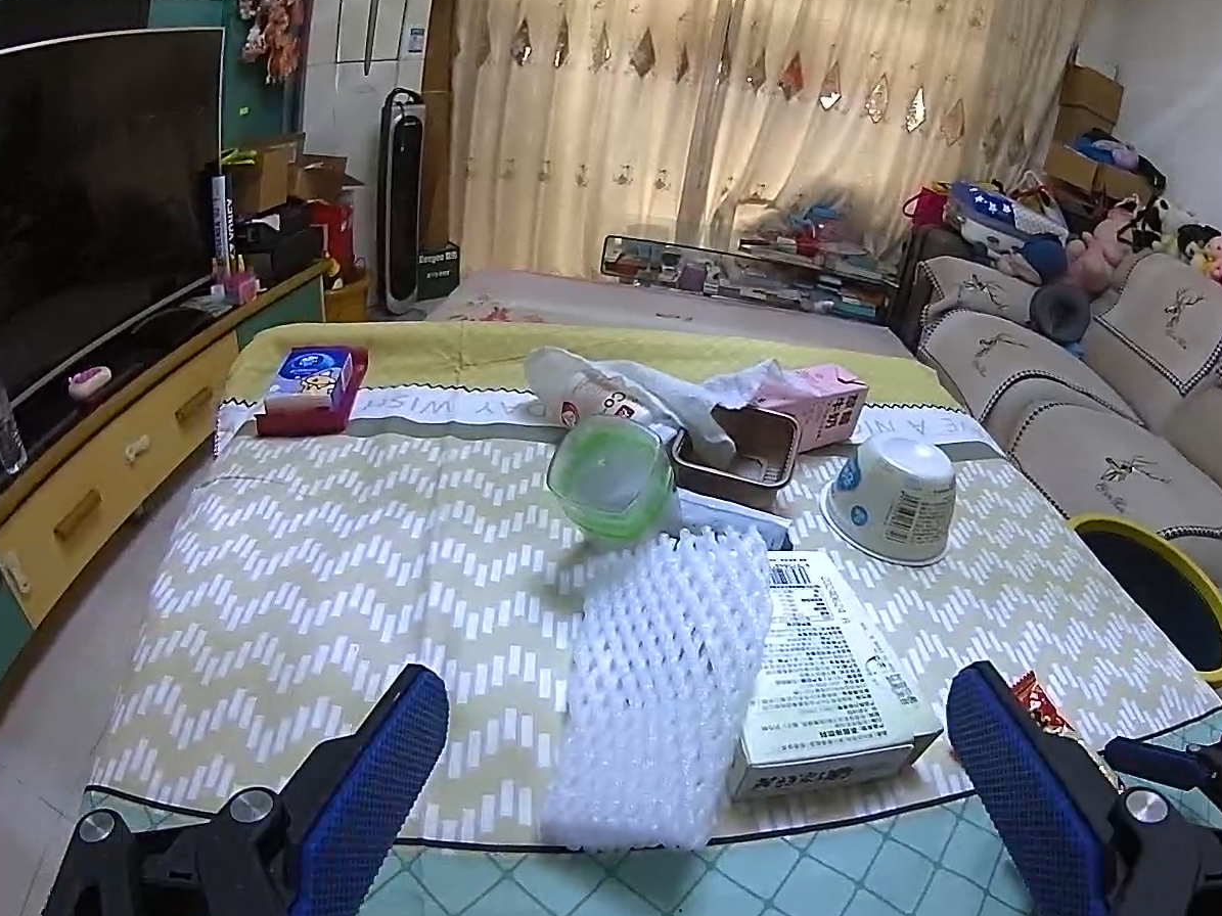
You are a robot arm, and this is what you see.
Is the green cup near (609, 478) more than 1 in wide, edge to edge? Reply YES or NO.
YES
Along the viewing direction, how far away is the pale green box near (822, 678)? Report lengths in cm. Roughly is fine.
26 cm
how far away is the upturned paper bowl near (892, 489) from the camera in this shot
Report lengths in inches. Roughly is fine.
15 in
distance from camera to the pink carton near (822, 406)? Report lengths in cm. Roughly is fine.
46 cm
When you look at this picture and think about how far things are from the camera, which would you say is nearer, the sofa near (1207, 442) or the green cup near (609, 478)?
the green cup
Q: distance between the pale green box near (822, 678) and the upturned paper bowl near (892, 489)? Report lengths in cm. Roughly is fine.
16 cm
